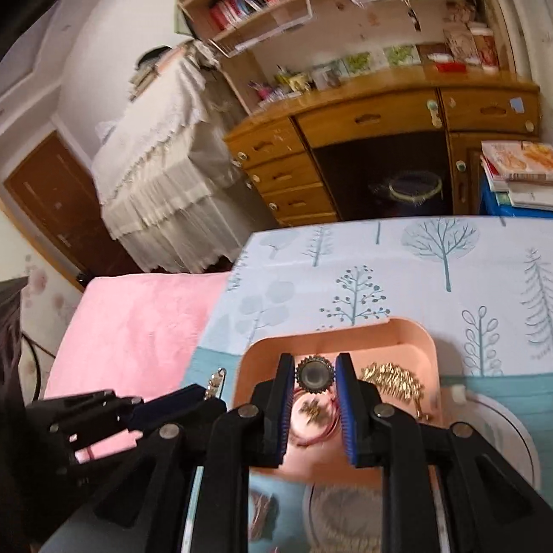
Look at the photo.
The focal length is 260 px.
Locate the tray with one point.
(415, 336)
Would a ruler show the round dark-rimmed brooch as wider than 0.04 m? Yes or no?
no
